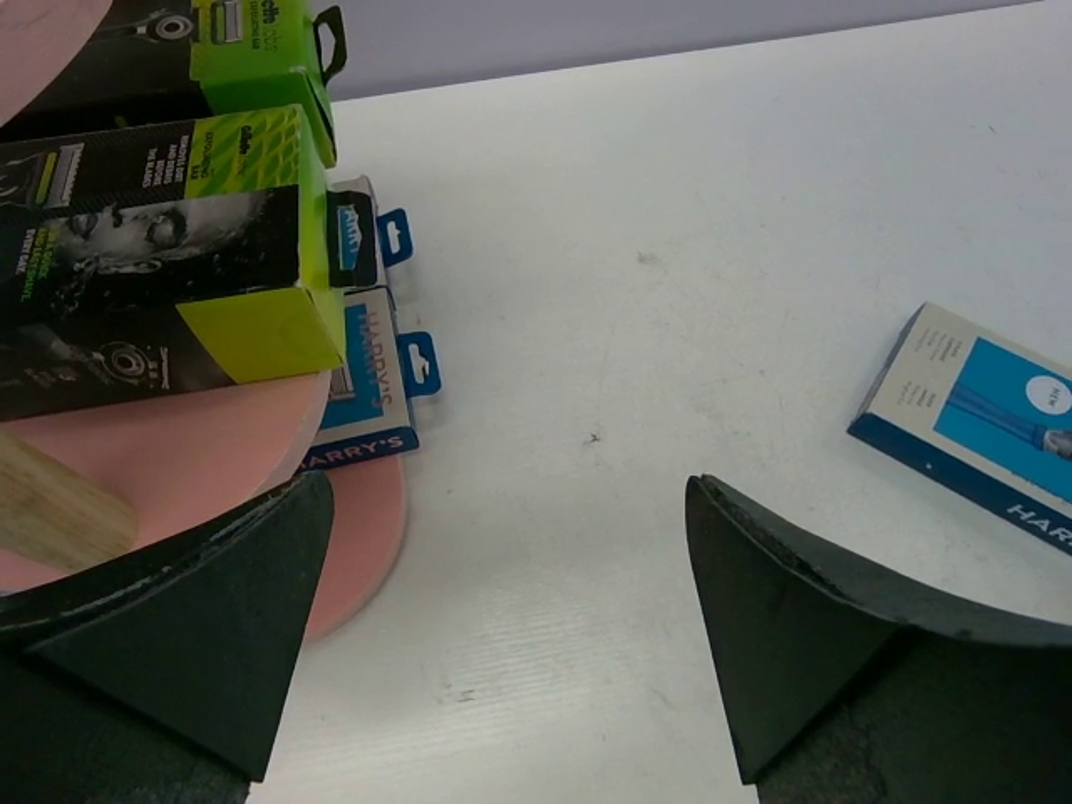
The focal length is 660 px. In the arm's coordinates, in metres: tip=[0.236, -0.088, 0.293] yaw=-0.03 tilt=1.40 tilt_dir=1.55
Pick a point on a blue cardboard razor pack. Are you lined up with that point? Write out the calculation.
Blue cardboard razor pack: pixel (965, 406)
Spot straight below the gripper: (535, 671)
Offset right in the picture ≈ 0.283 m
Offset up in the picture ≈ 0.163 m
Picture right, in the arm's axes = (cos(yaw), sin(yaw)) = (cos(-0.03), sin(-0.03)) = (1.000, -0.030)
Picture up, in the arm's axes = (-sin(yaw), cos(yaw)) = (0.030, 1.000)
Move = offset right × picture right + offset up × picture up = 0.283 × (1.000, -0.030) + 0.163 × (0.030, 1.000) = (0.288, 0.155) m
Target = tip + move = (0.236, -0.088) + (0.288, 0.155) = (0.524, 0.067) m
Length of the move = √(0.288² + 0.155²) = 0.327 m
Lined up (within 0.02 m)? 0.327 ≥ 0.02, so no
